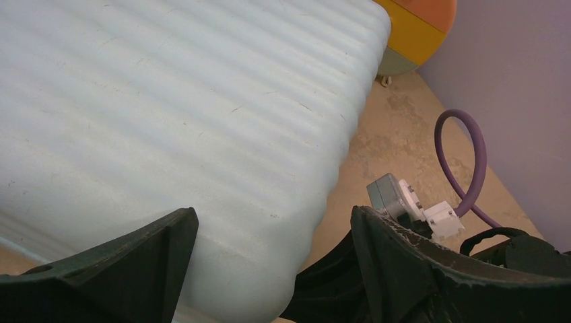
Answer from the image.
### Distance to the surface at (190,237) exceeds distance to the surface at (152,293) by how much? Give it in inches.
Roughly 1.5 in.

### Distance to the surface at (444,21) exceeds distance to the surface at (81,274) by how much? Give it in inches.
Roughly 19.1 in.

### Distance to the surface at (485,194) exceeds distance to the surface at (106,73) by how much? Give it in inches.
Roughly 17.1 in.

